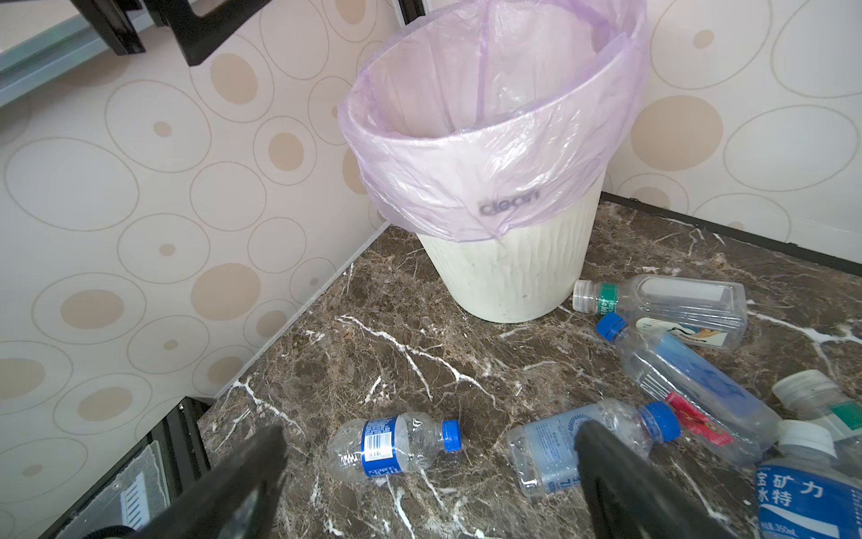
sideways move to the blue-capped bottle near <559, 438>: 12.8 centimetres to the right.
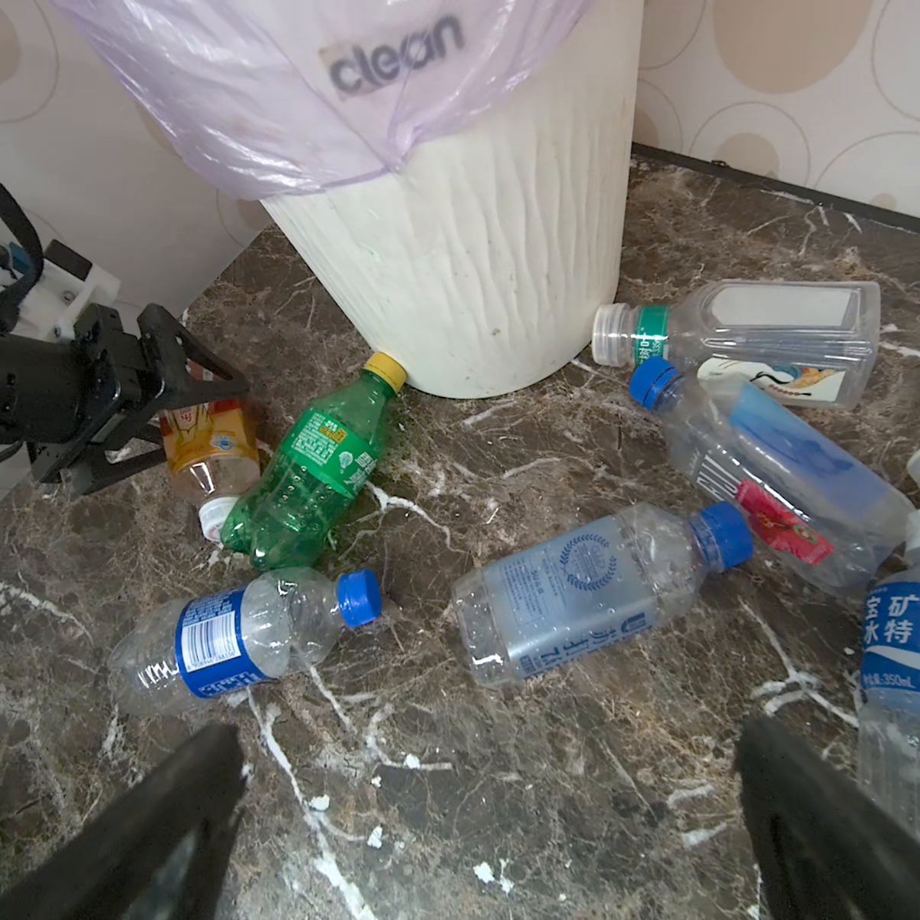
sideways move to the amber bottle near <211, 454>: 19.1 centimetres to the left.
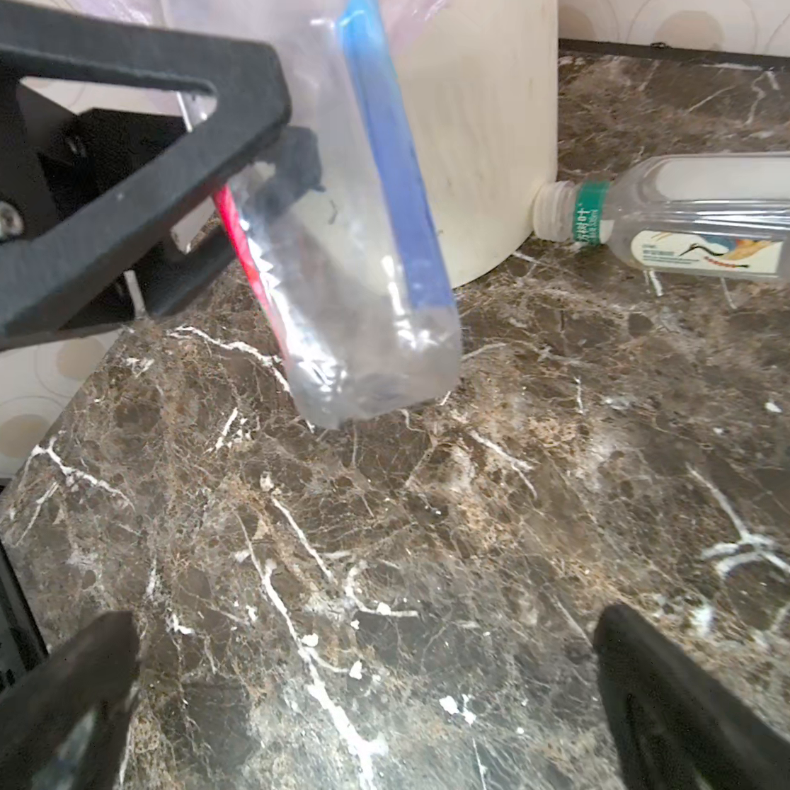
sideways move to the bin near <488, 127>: 7.7 centimetres to the right.
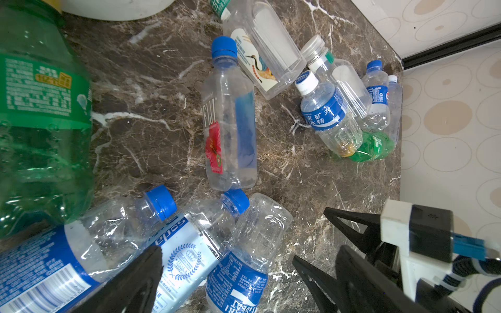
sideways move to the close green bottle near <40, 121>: 12.8 centimetres to the left.
